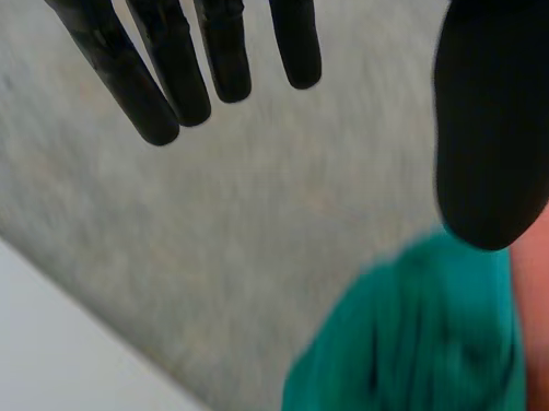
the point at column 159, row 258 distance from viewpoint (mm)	482
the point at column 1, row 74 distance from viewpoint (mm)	450
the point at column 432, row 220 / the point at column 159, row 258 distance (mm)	322
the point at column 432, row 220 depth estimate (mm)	511
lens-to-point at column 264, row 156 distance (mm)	484
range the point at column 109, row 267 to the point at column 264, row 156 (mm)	208
